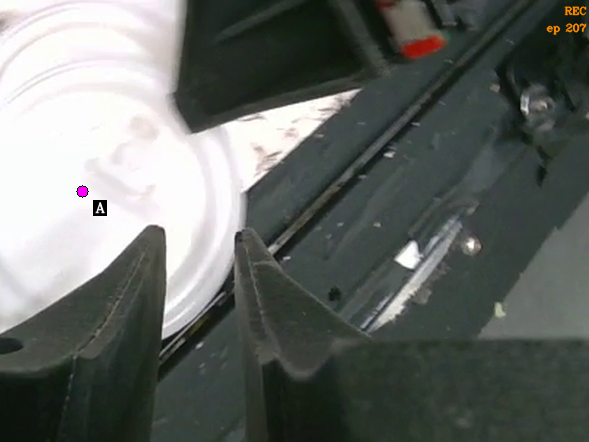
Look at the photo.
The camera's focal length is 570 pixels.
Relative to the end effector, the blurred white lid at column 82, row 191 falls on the left.
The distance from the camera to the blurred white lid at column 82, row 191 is 8.4 inches.
